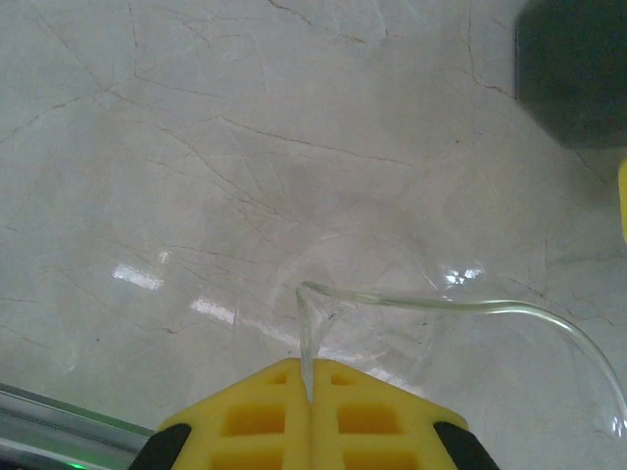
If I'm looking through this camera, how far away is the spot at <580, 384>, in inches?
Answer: 8.9 inches.
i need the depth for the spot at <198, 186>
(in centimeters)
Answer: 17.4 centimeters.
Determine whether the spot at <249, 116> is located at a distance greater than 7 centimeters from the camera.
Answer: Yes.
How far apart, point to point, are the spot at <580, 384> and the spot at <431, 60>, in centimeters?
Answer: 20.5 centimeters.
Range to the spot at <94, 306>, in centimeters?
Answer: 17.9 centimeters.
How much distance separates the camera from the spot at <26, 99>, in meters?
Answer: 0.158 meters.
